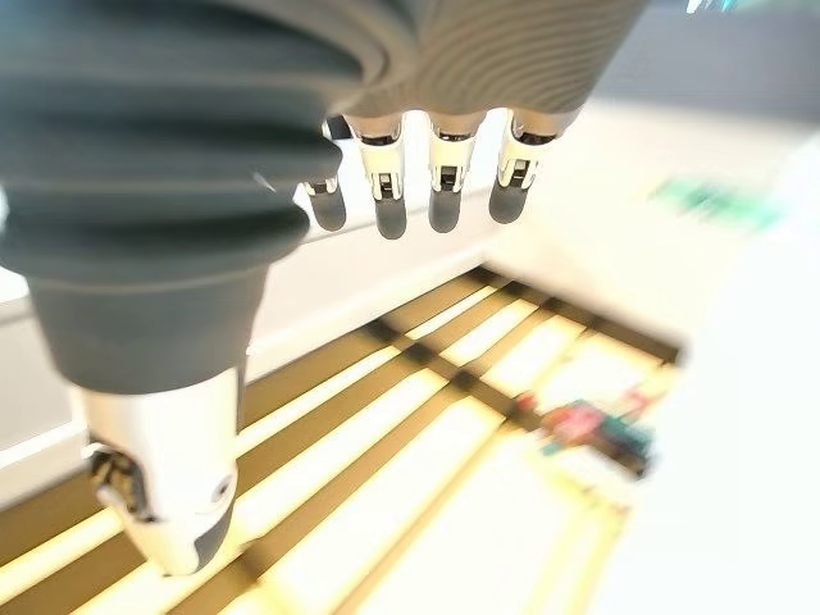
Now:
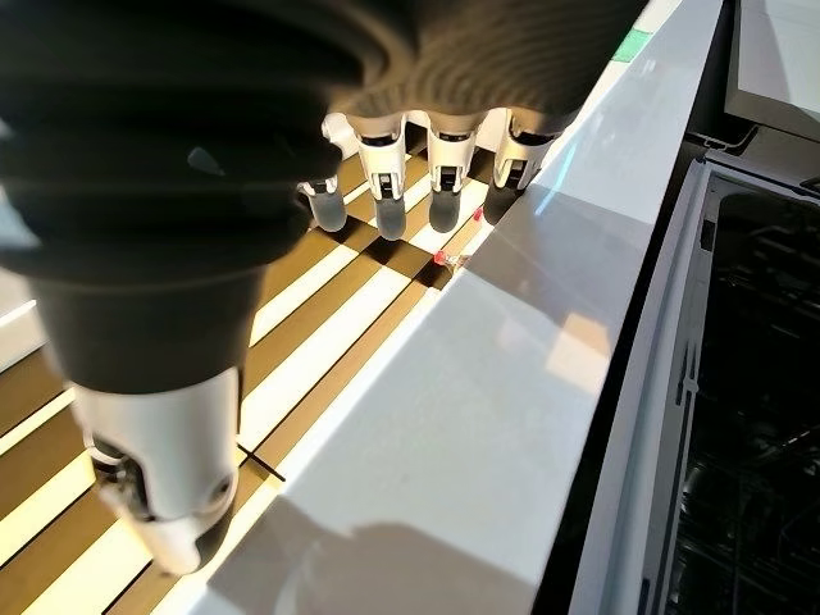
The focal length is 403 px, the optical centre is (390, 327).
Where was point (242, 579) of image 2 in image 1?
out of view
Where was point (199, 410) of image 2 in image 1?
on the gripper
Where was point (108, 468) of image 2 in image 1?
on the gripper
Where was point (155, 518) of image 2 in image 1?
on the gripper
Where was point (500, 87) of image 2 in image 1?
on the gripper
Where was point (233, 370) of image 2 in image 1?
on the gripper
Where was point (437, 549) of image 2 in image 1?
out of view
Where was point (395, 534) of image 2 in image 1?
out of view
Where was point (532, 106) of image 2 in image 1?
on the gripper
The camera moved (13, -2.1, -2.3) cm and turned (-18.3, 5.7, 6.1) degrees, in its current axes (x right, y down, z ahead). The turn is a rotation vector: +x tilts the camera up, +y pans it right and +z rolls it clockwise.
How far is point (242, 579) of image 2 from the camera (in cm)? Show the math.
Same point in image 1: out of view, so can't triangulate
Depth by eye ~ 7.0 cm
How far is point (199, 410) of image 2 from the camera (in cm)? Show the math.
Same point in image 1: it moves with the camera, so can't triangulate
Depth by eye ~ 6.9 cm
